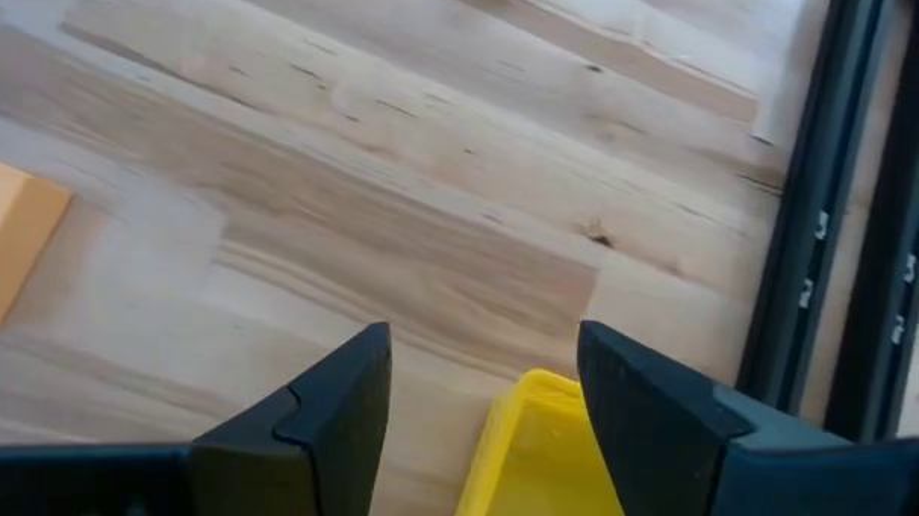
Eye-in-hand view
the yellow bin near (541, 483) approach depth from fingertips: 8 cm.
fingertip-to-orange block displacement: 17 cm left, 1 cm up, 8 cm forward.
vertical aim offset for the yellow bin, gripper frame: 12 cm down.
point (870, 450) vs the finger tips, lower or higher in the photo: Lower.
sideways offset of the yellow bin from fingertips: 3 cm right.
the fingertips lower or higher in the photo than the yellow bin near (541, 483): Higher.
